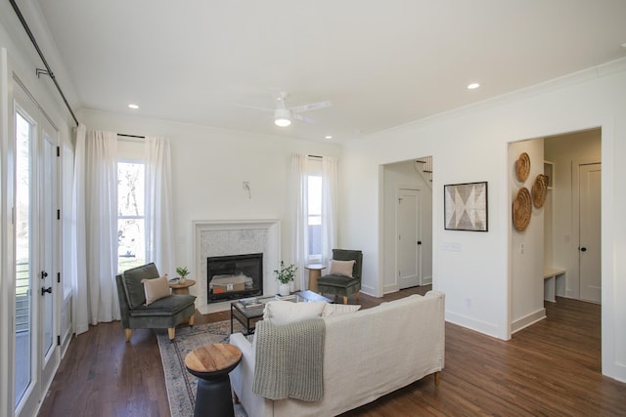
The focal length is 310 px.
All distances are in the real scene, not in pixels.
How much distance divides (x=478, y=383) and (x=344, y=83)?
3.31 meters

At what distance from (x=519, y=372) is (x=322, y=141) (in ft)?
15.8

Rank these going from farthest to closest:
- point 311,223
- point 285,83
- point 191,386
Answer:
point 311,223 > point 285,83 > point 191,386

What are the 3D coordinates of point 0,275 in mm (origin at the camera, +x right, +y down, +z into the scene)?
(-1750, 378, 1718)

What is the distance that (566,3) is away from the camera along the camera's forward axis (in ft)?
6.89

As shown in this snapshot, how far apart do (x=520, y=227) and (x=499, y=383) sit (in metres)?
2.09

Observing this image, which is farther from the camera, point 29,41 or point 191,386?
point 191,386

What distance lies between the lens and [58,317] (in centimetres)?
319

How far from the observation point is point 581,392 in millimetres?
2711

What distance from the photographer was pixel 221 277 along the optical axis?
17.3 feet

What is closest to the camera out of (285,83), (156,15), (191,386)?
(156,15)

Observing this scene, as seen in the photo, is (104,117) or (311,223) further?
(311,223)

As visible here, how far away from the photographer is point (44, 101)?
2.75 meters

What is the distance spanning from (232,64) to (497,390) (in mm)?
3915

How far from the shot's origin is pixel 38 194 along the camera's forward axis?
2609 millimetres

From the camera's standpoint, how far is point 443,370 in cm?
312

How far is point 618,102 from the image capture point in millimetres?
2932

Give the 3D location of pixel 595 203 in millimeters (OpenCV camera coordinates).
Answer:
(4815, -83, 5234)

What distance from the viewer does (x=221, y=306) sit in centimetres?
511

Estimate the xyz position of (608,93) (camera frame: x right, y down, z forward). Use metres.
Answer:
(2.89, -1.13, 3.00)

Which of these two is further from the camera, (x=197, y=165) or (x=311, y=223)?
(x=311, y=223)

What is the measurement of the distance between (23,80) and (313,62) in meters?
2.24

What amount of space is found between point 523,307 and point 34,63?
5.94 meters
